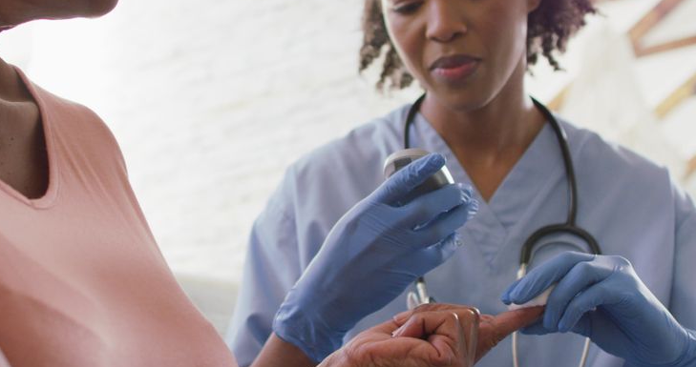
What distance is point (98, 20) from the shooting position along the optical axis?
9.40ft

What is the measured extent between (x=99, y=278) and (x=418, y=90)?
1636 mm

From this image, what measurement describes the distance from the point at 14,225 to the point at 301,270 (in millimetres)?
604

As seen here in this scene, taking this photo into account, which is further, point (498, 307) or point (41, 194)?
point (498, 307)

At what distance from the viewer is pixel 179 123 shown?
8.79 feet

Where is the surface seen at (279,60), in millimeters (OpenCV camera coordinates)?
(-176, -316, 2498)

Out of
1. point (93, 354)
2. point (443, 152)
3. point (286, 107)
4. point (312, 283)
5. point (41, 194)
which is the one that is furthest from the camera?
point (286, 107)

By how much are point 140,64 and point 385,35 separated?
1.48 metres

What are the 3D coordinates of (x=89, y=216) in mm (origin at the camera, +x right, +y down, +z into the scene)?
(-194, 25, 726)

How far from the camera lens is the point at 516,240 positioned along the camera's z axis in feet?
3.91

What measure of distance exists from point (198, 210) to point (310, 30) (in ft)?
1.89

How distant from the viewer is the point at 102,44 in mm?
2851

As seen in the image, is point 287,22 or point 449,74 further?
point 287,22

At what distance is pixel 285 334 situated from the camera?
1064 millimetres

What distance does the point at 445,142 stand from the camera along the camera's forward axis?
1282 millimetres

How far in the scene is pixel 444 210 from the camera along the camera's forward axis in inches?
39.0

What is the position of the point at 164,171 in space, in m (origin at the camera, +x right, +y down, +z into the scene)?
(-0.51, -0.03, 2.69)

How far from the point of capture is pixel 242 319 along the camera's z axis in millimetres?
1186

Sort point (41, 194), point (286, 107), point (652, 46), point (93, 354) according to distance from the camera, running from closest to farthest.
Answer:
point (93, 354)
point (41, 194)
point (286, 107)
point (652, 46)

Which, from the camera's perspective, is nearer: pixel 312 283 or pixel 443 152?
pixel 312 283

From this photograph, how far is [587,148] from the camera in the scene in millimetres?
1286

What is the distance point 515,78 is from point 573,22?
19cm

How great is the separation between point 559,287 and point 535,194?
30 cm
